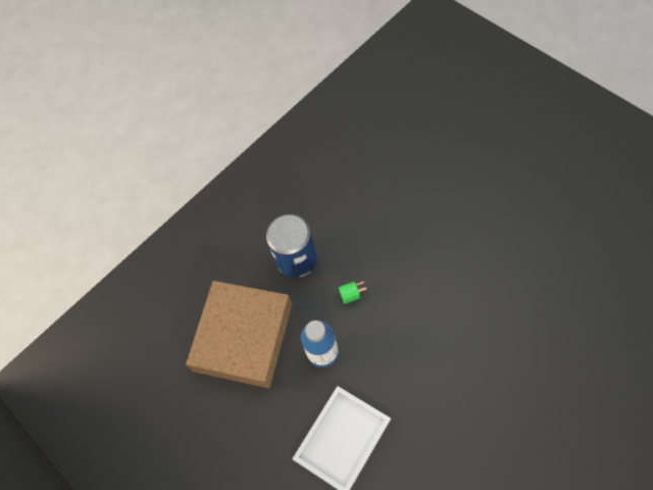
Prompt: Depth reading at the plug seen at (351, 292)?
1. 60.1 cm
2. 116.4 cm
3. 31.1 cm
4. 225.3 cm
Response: 2. 116.4 cm

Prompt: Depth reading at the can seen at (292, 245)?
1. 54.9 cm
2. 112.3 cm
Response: 2. 112.3 cm

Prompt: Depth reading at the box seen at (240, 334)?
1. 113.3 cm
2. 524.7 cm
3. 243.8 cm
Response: 1. 113.3 cm

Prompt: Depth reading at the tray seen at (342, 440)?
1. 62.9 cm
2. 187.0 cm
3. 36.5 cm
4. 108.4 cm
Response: 4. 108.4 cm

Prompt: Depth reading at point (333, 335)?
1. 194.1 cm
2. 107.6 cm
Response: 2. 107.6 cm

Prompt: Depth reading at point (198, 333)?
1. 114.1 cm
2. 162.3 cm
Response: 1. 114.1 cm

